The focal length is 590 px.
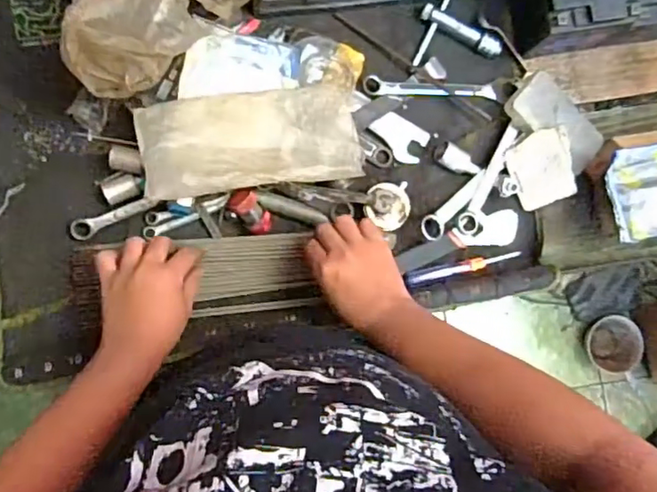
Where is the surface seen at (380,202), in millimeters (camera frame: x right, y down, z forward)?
(60, -51, 681)

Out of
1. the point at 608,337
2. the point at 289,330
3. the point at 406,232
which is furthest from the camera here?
the point at 608,337

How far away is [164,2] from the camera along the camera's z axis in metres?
0.558

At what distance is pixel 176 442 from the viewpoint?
34.6 cm

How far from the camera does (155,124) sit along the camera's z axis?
2.019 feet

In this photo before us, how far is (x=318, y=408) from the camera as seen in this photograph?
0.345m

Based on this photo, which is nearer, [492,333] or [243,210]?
[243,210]

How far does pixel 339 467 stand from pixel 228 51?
49.4cm

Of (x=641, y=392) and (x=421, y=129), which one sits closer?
(x=421, y=129)

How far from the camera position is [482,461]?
32.7 cm

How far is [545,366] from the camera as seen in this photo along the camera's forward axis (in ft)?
5.040

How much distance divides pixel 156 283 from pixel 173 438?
0.846 ft

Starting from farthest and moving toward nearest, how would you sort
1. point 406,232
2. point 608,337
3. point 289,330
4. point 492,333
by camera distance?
1. point 492,333
2. point 608,337
3. point 406,232
4. point 289,330

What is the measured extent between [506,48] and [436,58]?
92 millimetres

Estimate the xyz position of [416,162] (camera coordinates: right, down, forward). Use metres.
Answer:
(0.107, -0.102, 0.710)

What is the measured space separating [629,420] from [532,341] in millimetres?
329

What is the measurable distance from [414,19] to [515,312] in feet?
3.399

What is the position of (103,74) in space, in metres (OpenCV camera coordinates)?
(-0.215, -0.165, 0.567)

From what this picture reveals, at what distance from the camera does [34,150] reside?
0.688 meters

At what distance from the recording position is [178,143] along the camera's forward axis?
24.36 inches

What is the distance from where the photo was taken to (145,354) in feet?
1.816

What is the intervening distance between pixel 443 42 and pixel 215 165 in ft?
1.078

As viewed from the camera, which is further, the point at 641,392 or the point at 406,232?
the point at 641,392
